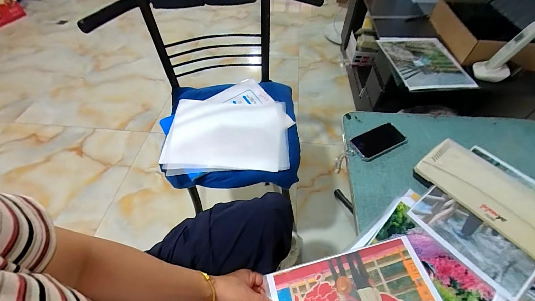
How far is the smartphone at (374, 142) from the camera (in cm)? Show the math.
Edges: (355, 152), (398, 130)
Physical size parallel to the image plane ≈ 13.3 cm
Size in pixels = √((398 - 355)² + (152 - 130)²) = 48 px
Focal length ≈ 230 px
Distance from the camera = focal length · physical size / size in pixels = 230 · 13.3 / 48 = 63.7 cm
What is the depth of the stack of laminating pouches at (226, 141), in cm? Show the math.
Edges: (162, 148), (288, 148)
Physical size parallel to the image plane ≈ 34.9 cm
Size in pixels = 288 - 162 = 126 px
Distance from the camera = focal length · physical size / size in pixels = 230 · 34.9 / 126 = 63.7 cm
